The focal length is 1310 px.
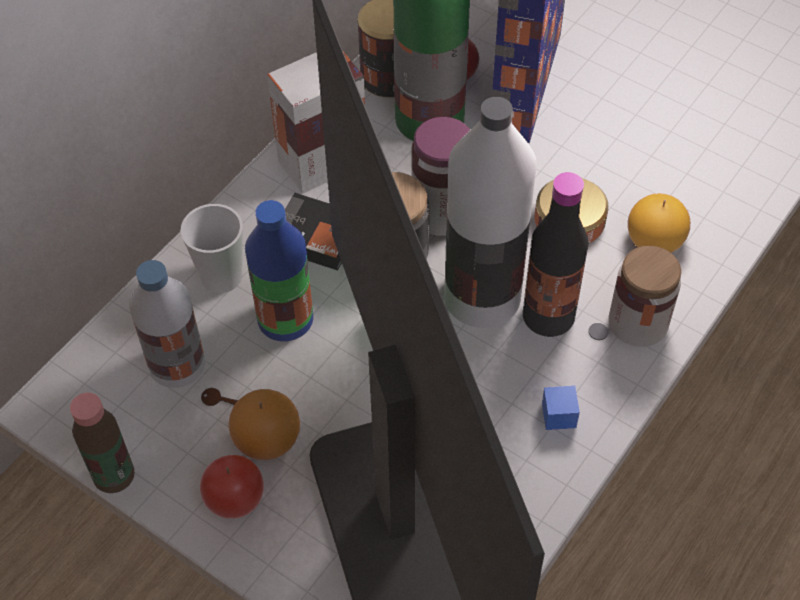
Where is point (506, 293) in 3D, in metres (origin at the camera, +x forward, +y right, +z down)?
(1.427, 0.116, -0.007)

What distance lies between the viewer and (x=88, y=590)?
2025mm

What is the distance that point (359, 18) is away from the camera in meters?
1.603

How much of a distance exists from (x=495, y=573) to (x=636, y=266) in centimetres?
52.6

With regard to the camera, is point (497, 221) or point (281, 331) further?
point (281, 331)

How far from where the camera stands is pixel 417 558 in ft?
4.275

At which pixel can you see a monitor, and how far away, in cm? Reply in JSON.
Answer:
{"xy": [408, 398], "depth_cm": 109.6}

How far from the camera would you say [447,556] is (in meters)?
1.156

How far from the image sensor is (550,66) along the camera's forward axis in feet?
5.522

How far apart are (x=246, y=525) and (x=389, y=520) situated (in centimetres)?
15.6

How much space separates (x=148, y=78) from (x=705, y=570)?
1.139 meters

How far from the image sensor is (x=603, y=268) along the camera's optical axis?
151.8 centimetres

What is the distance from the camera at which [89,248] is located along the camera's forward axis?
2037 mm

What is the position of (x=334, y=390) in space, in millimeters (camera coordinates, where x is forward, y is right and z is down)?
(1427, -72, 99)

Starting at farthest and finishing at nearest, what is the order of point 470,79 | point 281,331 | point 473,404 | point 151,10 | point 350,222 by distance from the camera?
1. point 151,10
2. point 470,79
3. point 281,331
4. point 350,222
5. point 473,404

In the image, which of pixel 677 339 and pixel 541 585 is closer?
pixel 677 339

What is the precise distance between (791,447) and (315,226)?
103.2cm

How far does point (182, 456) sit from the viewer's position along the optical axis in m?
1.382
